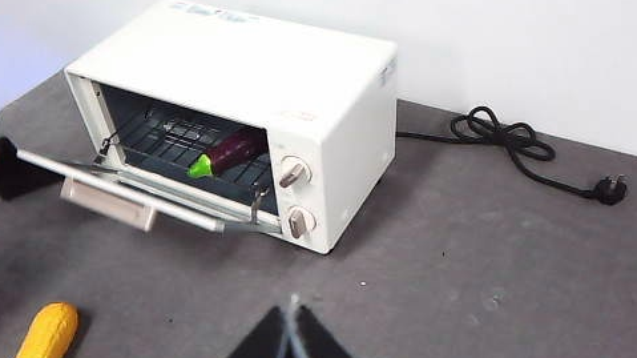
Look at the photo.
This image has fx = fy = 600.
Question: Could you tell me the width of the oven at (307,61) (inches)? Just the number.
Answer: 16.9

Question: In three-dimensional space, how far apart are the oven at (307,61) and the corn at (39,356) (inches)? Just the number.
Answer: 17.2

